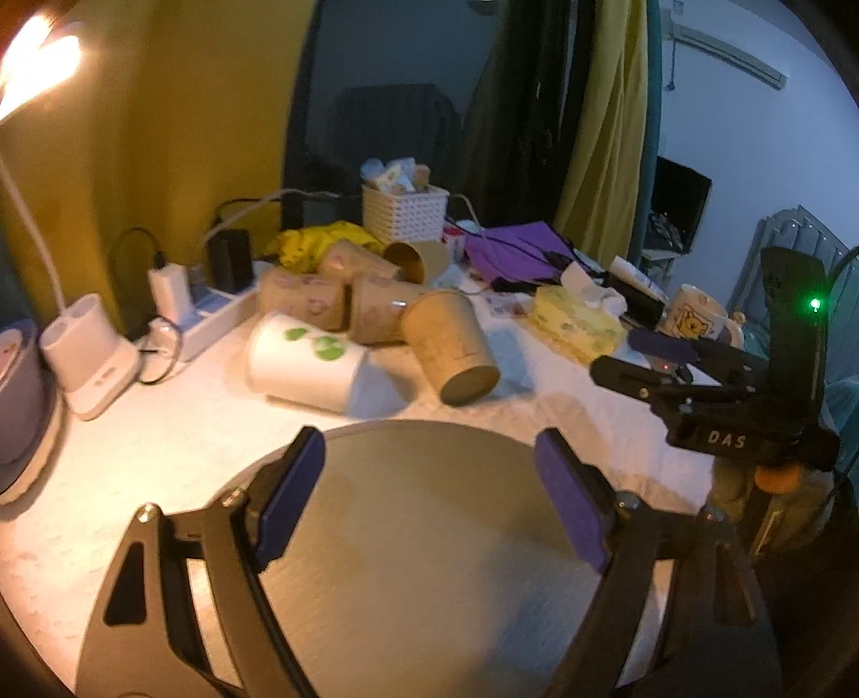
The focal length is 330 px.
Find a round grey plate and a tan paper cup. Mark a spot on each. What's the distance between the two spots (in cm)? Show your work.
Round grey plate: pixel (428, 573), depth ≈ 15.9 cm
Tan paper cup: pixel (443, 331), depth ≈ 26.1 cm
Difference across the image ≈ 14.4 cm
Depth difference = 26.1 - 15.9 = 10.2 cm
Distance = √(difference across the image² + depth difference²) = √(14.4² + 10.2²) = 17.6 cm
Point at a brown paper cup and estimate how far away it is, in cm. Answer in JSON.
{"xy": [311, 299], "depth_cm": 29.6}
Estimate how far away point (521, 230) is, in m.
0.547
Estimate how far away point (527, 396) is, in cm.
29.2
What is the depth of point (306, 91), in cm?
33.3
